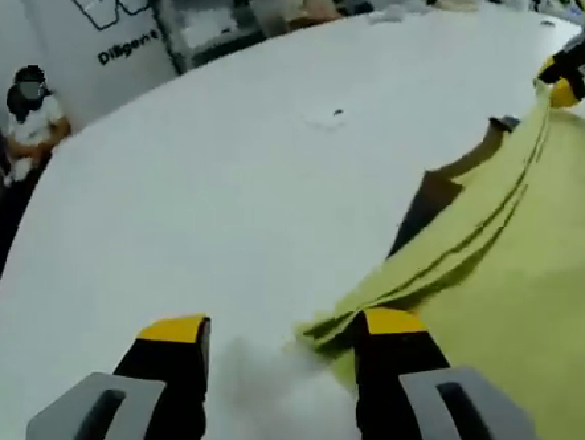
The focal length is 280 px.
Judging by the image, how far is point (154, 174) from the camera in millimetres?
292

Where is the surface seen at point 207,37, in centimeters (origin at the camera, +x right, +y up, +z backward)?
(-55.7, 118.1, -150.3)

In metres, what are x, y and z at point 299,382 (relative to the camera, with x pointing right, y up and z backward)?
(0.004, -0.079, -0.120)

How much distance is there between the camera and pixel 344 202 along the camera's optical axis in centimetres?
19.8

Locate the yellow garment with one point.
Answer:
(536, 264)

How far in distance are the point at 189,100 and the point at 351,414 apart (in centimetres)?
52.4

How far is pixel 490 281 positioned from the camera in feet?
0.40

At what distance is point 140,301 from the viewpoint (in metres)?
0.17

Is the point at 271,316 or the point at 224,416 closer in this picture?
the point at 224,416

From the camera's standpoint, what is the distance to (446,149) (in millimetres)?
211

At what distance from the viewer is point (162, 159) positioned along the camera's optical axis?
12.35 inches

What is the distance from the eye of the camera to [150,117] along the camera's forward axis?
0.46 m

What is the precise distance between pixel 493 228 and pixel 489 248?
0.57 inches

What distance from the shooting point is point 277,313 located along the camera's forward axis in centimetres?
15.0

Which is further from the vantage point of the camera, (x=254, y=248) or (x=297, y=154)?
(x=297, y=154)

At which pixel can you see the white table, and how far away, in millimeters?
(219,211), 221 millimeters

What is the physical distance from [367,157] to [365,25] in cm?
69.5

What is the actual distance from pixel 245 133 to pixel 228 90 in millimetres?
197

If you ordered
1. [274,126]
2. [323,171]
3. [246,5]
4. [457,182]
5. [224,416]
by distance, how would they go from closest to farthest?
1. [224,416]
2. [457,182]
3. [323,171]
4. [274,126]
5. [246,5]
